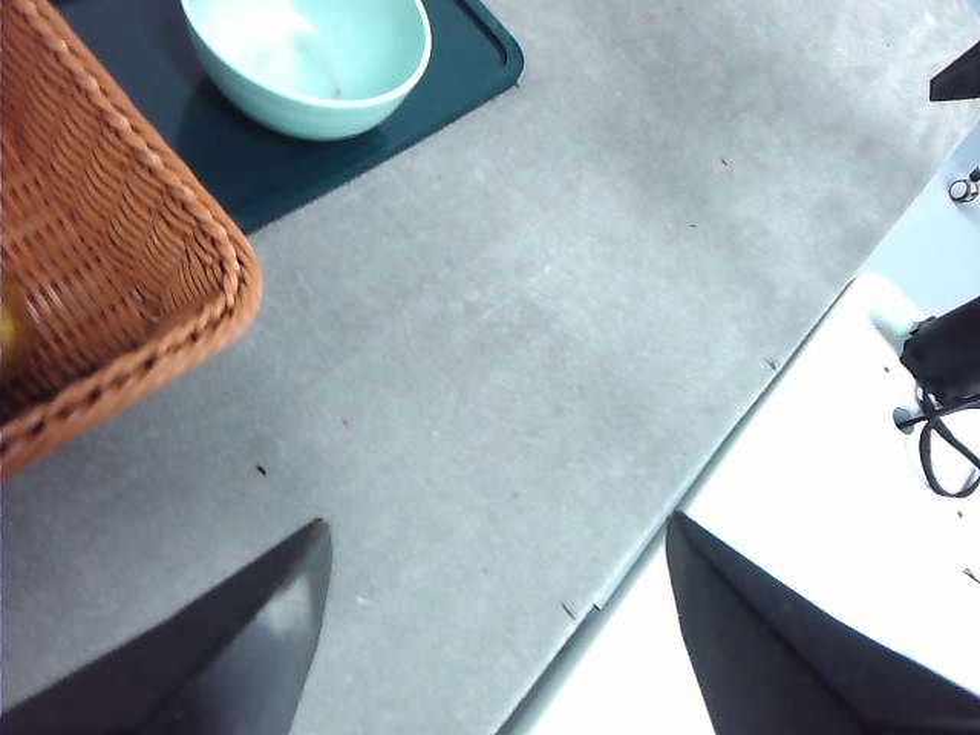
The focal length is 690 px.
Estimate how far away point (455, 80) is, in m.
0.437
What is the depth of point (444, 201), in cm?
40.2
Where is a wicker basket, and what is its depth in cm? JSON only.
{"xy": [138, 276], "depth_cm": 30.3}
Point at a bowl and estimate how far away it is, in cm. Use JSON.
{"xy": [317, 69], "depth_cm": 39.9}
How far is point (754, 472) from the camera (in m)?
0.412
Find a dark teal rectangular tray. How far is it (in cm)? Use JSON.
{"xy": [261, 172], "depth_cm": 36.0}
